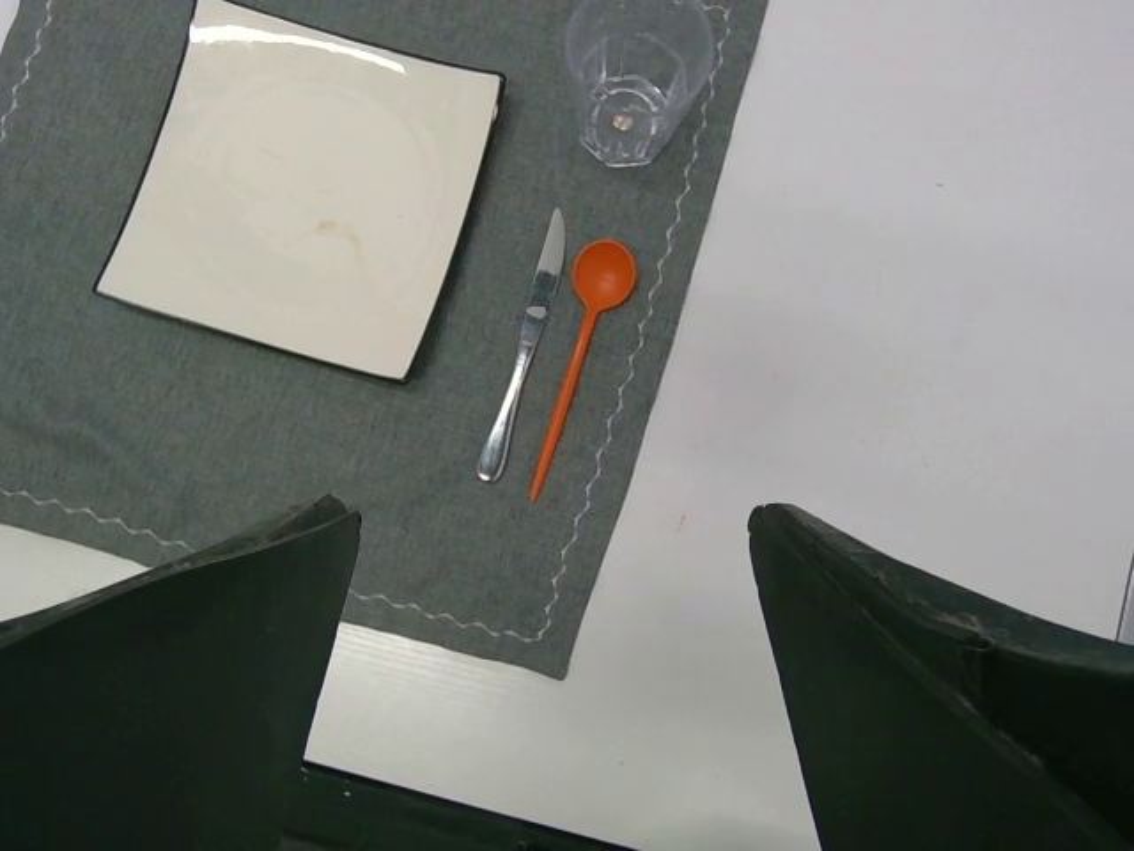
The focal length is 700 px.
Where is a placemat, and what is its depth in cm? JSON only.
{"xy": [155, 435], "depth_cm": 45.5}
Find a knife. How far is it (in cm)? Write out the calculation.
Pixel: (544, 282)
Endpoints: (486, 481), (563, 223)
Size in the image = sqrt((563 - 486)^2 + (481 - 223)^2) = 269 px
Physical size: about 18.0 cm
Depth = focal length * physical size / size in the image = 700 * 18.0 / 269 = 46.8 cm
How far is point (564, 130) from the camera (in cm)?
47.5
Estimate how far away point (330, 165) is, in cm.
46.0
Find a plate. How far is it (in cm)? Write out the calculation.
Pixel: (293, 226)
Endpoints: (157, 140), (458, 234)
Size in the image = sqrt((458 - 157)^2 + (234 - 140)^2) = 315 px
Physical size: about 20.9 cm
Depth = focal length * physical size / size in the image = 700 * 20.9 / 315 = 46.4 cm
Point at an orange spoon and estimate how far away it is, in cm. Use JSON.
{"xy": [605, 275], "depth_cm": 45.8}
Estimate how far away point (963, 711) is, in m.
0.071
